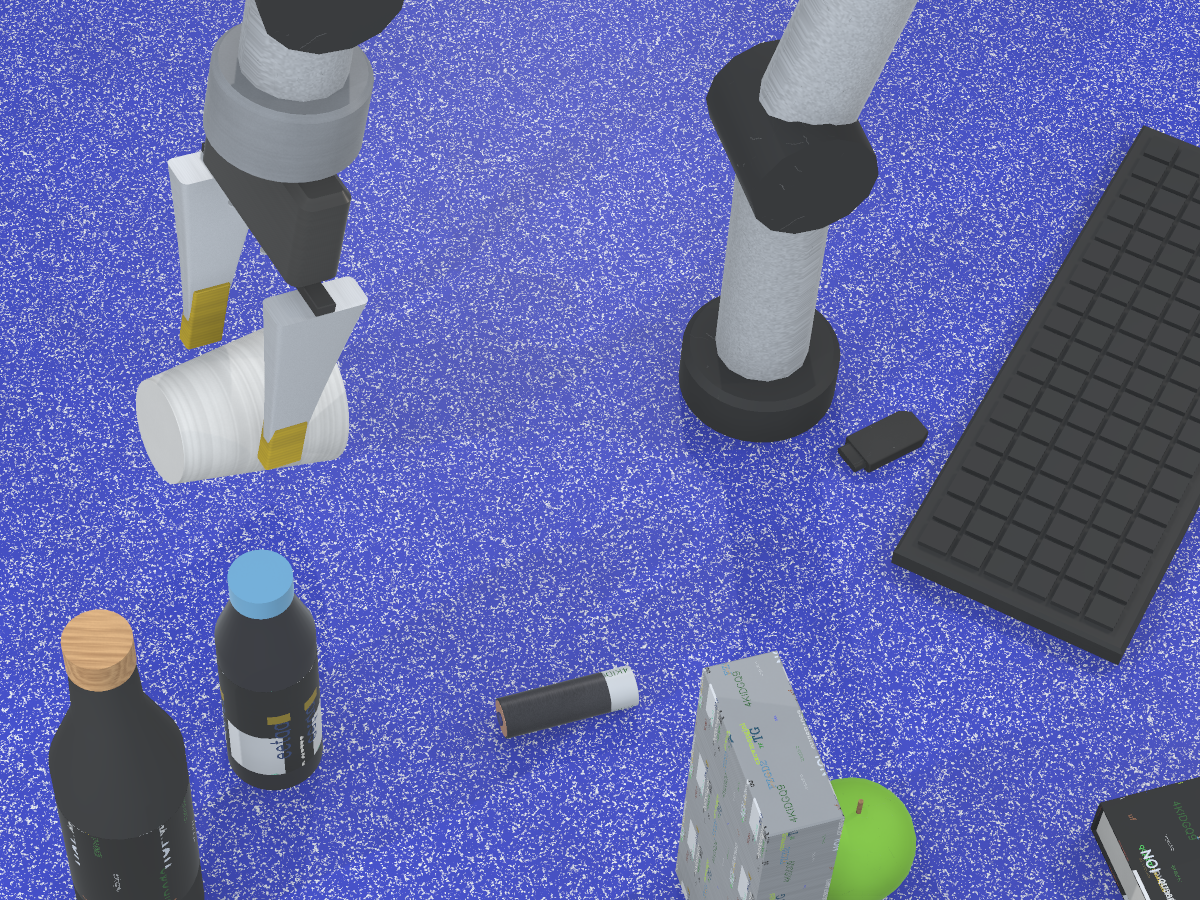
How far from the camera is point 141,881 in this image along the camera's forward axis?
4.301ft

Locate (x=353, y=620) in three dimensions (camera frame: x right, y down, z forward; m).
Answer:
(-0.128, 0.088, 1.491)

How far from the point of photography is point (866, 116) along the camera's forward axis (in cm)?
172.5

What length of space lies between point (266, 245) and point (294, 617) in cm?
17.5

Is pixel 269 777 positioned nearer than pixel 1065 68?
Yes

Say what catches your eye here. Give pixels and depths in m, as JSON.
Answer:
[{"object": "battery", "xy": [567, 701], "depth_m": 1.444}, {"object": "keyboard", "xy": [1086, 425], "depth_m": 1.569}]

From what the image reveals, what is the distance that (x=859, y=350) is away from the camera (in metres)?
1.616

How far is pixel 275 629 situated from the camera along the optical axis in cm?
133.2

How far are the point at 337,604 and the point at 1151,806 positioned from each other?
1.398 feet

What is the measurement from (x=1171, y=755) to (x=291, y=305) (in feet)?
1.647

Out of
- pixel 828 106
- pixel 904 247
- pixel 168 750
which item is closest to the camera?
pixel 168 750

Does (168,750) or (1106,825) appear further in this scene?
(1106,825)

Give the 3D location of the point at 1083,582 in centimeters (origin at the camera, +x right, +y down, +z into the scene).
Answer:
(25.3, 6.9, 150.6)

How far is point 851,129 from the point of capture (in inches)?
55.35

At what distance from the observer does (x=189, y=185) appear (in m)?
1.393

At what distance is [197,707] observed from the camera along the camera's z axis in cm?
145.5

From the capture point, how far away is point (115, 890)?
4.317ft

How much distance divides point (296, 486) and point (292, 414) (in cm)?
13.5
